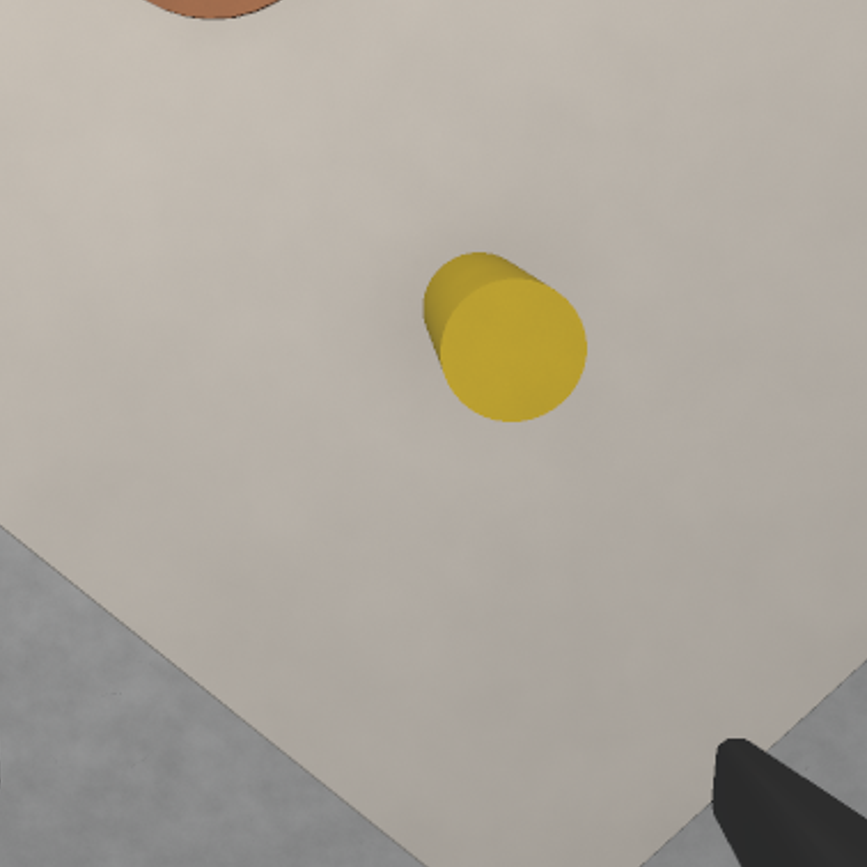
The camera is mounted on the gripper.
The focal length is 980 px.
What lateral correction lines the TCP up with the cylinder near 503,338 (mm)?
My estimate is 38 mm to the right.
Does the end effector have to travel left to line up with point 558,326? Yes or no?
no
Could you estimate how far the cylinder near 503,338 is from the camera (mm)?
It's about 261 mm away.
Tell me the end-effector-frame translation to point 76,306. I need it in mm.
101 mm to the left, 24 mm up and 238 mm forward in the gripper frame.
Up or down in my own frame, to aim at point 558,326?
It's up.
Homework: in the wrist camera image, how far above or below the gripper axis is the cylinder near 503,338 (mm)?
Nudge it 27 mm up.
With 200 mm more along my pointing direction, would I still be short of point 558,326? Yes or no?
no
